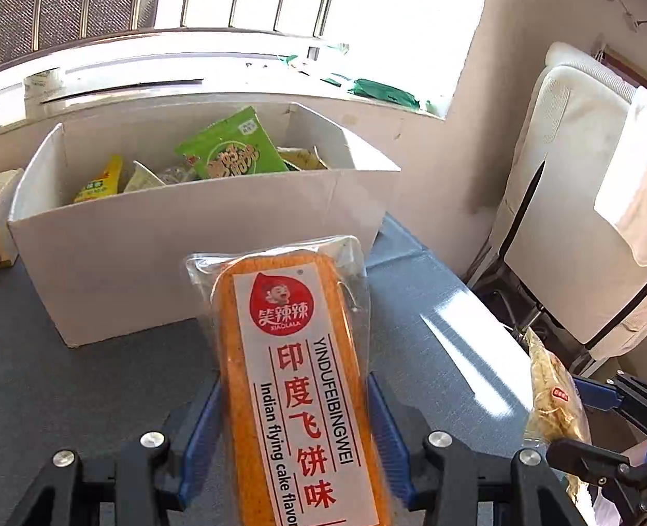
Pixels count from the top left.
Point (x=97, y=230) is how far from point (x=469, y=69)? Answer in cm.
Answer: Approx. 75.5 centimeters.
Can you see whether point (x=469, y=69) or point (x=300, y=265) is farther from the camera?
Answer: Point (x=469, y=69).
Can you tell me whether point (x=97, y=230) or point (x=366, y=384) is closer to the camera?
Answer: Point (x=366, y=384).
Distance of point (x=418, y=132) from the lens? Answer in cm.
Answer: Approx. 63.2 centimeters.
closest to cam between point (x=541, y=325) and point (x=436, y=129)?
Answer: Point (x=436, y=129).
